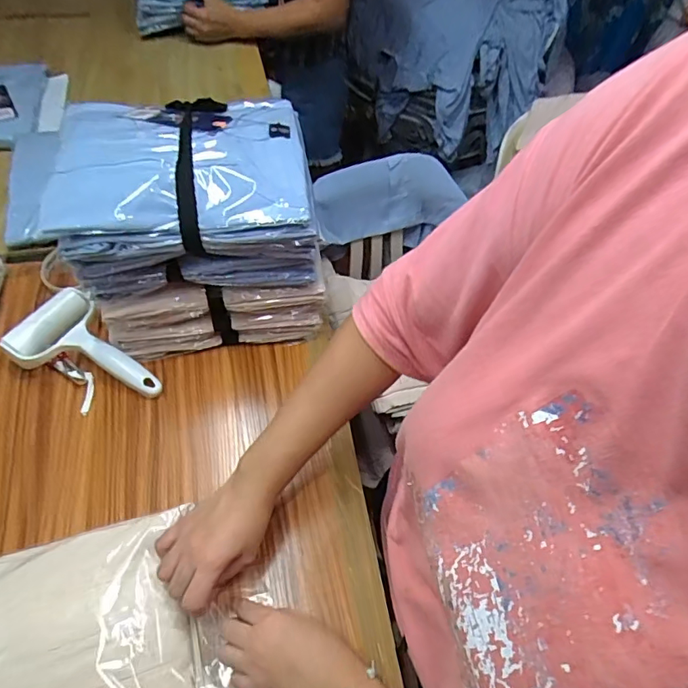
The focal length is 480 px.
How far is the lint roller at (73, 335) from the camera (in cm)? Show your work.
Opposite edges: (59, 290), (151, 398)
True span ≈ 17.1 cm
Apparent span = √((151 − 59)² + (398 − 290)²) = 142 px
Distance = focal length × true span ÷ apparent span = 480 × 17.1 ÷ 142 = 57.8 cm
